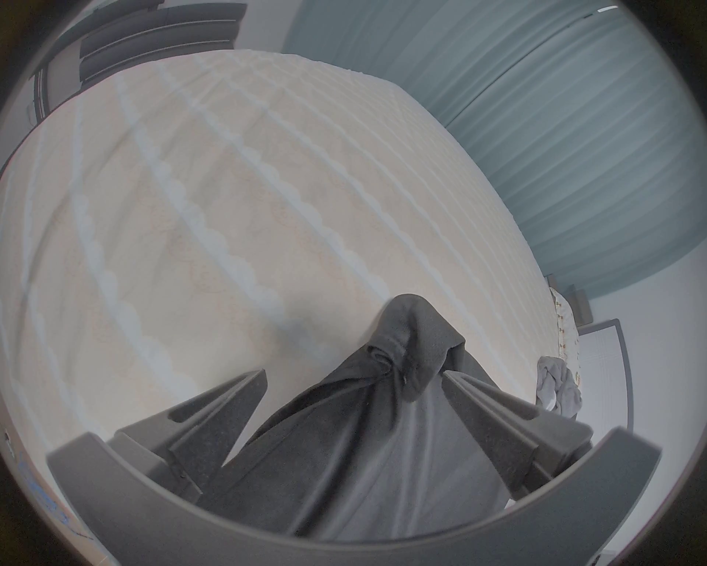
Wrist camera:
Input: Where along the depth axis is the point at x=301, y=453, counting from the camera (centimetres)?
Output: ~9.1cm.
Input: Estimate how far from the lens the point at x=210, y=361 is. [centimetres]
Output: ~9.0cm.
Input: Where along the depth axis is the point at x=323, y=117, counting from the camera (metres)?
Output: ~0.222m.
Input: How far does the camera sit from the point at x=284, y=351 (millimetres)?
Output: ~113mm.
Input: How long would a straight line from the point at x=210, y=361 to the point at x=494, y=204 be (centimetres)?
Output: ~86.7cm.
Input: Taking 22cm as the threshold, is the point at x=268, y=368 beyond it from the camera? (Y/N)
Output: N.
